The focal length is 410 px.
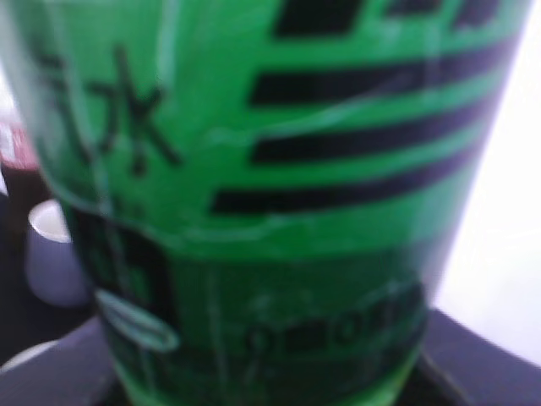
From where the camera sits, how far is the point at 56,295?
14.90 inches

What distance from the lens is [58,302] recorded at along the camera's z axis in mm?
377

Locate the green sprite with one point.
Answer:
[270,211]
